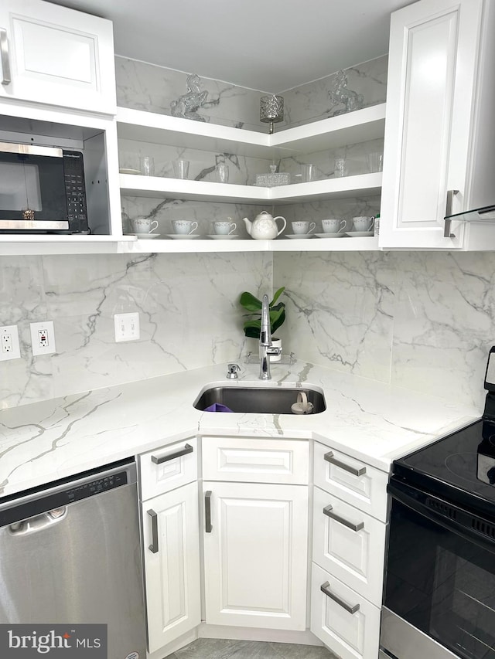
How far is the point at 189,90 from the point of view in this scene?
196 cm

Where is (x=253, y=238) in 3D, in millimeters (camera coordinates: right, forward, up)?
(28, 2242, 436)

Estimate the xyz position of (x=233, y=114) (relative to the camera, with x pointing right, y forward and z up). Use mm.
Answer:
(-69, 2264, 1036)

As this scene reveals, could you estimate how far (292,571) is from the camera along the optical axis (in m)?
1.73

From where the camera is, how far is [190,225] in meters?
1.96

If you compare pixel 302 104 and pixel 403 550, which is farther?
pixel 302 104

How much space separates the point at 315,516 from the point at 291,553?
176mm

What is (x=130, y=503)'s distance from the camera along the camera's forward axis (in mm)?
1515

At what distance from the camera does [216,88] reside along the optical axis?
86.0 inches

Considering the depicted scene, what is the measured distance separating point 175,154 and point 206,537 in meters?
1.61

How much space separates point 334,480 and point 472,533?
0.47 metres

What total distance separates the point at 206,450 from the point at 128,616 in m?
0.59

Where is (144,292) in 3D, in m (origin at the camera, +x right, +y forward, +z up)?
(-0.47, 2.13, 0.17)

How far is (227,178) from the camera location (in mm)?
2131

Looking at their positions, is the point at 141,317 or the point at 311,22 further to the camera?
the point at 141,317

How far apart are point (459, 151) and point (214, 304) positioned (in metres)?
1.32

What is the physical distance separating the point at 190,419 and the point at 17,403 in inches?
27.7

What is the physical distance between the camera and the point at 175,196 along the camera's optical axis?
203 cm

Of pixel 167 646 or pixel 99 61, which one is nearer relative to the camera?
pixel 99 61

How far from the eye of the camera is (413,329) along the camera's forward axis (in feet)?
6.44

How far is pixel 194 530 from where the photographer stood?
67.6 inches

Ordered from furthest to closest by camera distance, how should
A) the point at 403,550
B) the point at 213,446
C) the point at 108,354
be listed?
the point at 108,354
the point at 213,446
the point at 403,550

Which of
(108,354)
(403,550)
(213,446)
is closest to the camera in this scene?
(403,550)
